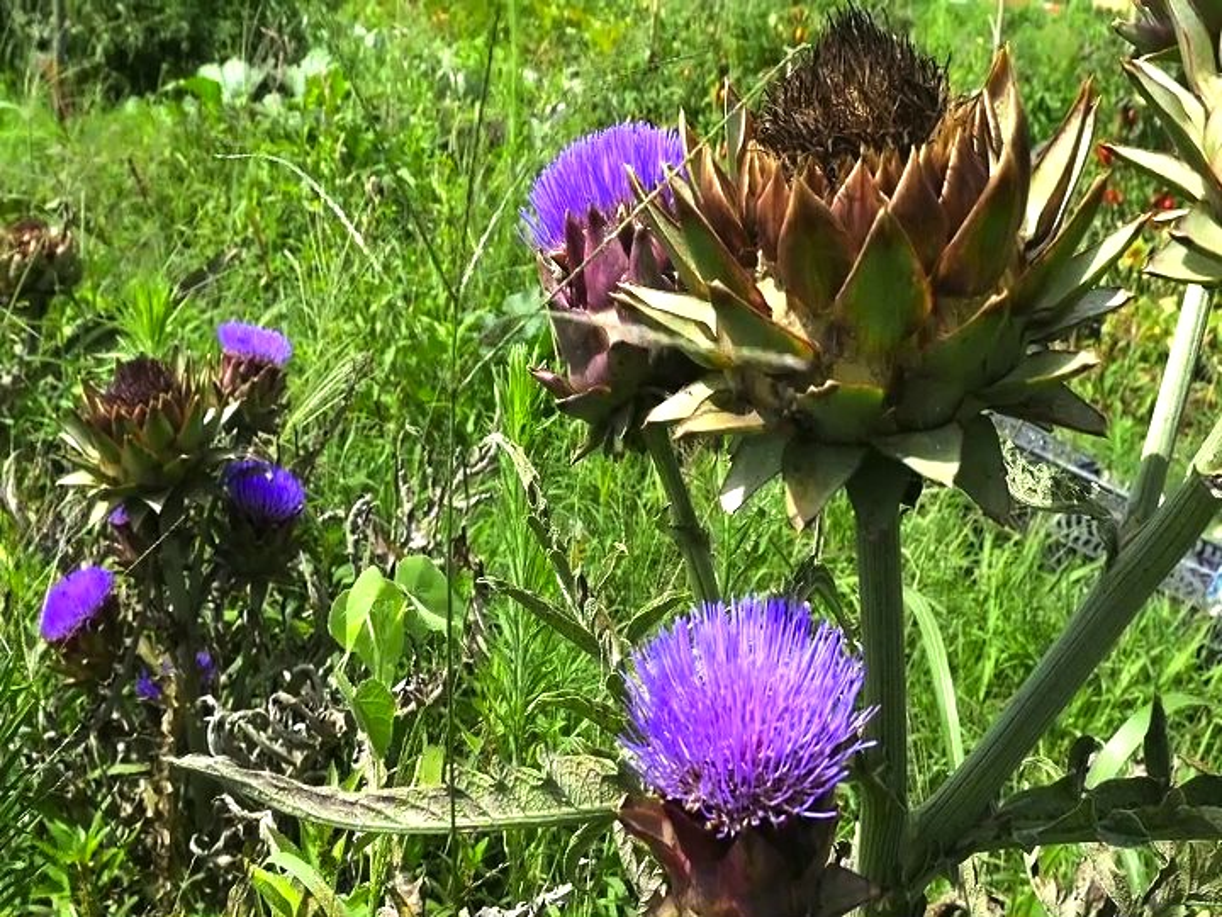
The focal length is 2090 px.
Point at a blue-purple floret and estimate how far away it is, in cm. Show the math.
Position in the image: (745, 714)
Endpoints: (622, 737), (859, 690)
Size in the image = √((859 - 622)² + (737 - 690)²) = 242 px
True size ≈ 6.6 cm
Depth = focal length × true size / size in the image = 2090 × 6.6 / 242 = 57.0 cm
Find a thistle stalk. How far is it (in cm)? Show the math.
Position in the image: (883, 669)
Endpoints: (880, 459), (886, 911)
Size in the image = √((886 - 880)² + (911 - 459)²) = 452 px
True size ≈ 13.2 cm
Depth = focal length × true size / size in the image = 2090 × 13.2 / 452 = 61.0 cm
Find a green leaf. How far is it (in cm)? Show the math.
Position in the image: (435, 802)
Endpoints: (170, 761), (622, 798)
Size in the image = √((622 - 170)² + (798 - 761)²) = 454 px
True size ≈ 13.3 cm
Depth = focal length × true size / size in the image = 2090 × 13.3 / 454 = 61.2 cm
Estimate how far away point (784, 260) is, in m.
0.576
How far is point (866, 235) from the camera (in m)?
0.571
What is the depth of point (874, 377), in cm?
57.4
